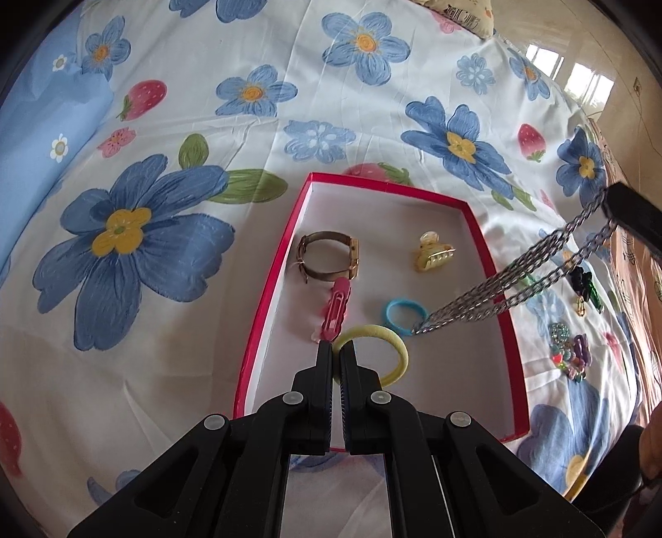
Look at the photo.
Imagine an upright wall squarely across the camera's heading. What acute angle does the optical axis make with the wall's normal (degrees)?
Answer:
51
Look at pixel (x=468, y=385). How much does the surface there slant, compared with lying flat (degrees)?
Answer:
11
